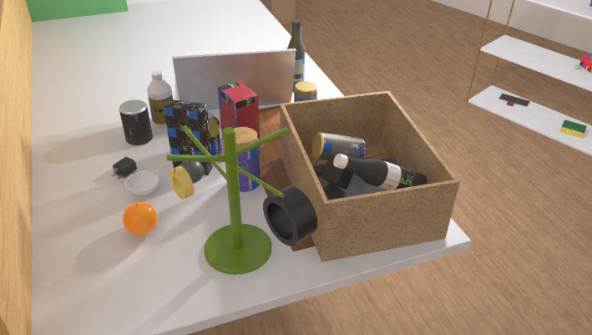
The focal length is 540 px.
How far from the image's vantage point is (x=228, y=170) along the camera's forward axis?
3.466 feet

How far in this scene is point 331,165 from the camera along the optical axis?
1233 millimetres

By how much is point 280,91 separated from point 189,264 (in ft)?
2.262

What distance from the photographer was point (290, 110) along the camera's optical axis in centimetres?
139.3

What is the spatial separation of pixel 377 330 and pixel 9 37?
1.433m

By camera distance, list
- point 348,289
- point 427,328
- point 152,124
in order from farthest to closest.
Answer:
point 348,289
point 427,328
point 152,124

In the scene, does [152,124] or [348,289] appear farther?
[348,289]

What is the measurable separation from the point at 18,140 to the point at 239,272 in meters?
0.659

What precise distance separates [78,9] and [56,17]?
0.093 m

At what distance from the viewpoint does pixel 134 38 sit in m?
2.089

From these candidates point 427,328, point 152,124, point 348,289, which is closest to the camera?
point 152,124

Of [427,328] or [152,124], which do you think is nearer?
[152,124]

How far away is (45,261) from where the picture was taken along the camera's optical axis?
1.176m

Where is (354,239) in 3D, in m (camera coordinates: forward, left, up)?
(1.160, -0.127, -0.155)

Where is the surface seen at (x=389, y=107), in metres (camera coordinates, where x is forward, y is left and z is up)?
(1.433, -0.250, 0.160)

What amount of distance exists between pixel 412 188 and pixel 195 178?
482 mm

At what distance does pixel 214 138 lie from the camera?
4.697 feet

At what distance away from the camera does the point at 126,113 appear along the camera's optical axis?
1.455m

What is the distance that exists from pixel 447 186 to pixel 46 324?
0.847 metres

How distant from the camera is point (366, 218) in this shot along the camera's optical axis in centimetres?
113.0

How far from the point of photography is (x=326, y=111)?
4.663 feet

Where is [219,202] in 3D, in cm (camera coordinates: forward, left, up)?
(133.3, 18.9, -8.7)
